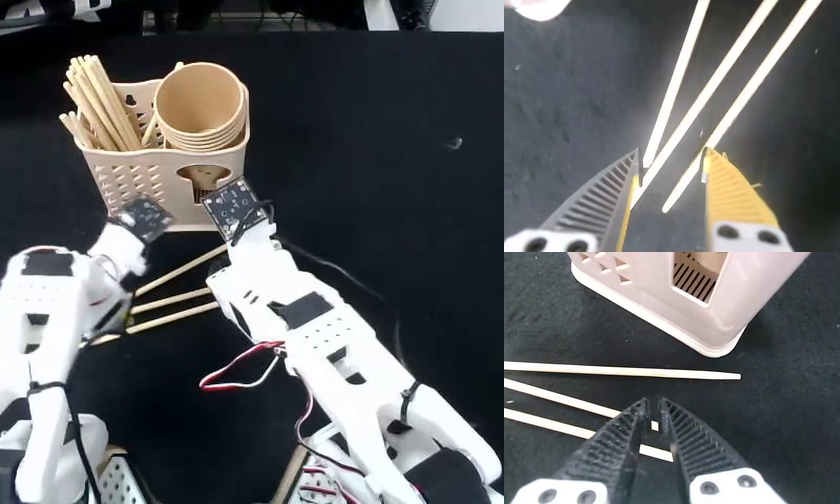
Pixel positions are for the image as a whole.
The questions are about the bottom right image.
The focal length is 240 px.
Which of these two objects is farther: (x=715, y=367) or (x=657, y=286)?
(x=715, y=367)

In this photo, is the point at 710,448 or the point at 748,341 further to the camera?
the point at 748,341

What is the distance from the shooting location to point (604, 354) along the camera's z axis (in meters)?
0.174

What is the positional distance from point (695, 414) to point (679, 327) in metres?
0.062

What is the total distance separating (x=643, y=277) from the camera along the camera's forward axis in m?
0.135

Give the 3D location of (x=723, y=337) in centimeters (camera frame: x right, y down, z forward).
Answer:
(3.4, -2.3, 14.7)

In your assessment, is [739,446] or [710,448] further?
[739,446]

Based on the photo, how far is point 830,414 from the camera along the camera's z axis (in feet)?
0.549

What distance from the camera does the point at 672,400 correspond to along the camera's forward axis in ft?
0.548

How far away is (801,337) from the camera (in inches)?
7.10

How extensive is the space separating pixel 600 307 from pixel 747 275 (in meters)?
0.123

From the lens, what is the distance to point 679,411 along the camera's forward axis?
12.2cm

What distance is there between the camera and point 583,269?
17.2 cm

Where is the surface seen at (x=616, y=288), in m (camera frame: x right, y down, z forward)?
(-0.038, -0.061, 0.171)

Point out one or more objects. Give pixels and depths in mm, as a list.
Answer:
- basket wall [650, 283]: 137 mm

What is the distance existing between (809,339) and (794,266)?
0.113 m

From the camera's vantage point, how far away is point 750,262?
0.281 feet

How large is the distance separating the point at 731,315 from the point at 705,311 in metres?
0.016
